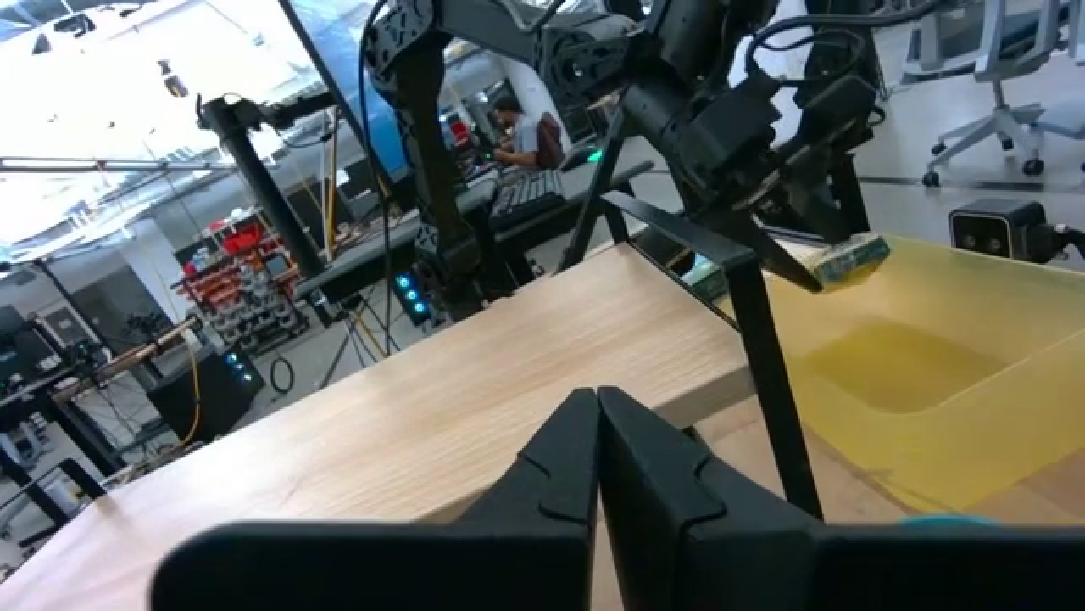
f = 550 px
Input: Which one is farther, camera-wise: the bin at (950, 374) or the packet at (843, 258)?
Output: My answer is the packet.
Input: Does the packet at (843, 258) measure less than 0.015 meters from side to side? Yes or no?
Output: No
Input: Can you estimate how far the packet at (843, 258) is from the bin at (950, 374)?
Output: ~0.098 meters
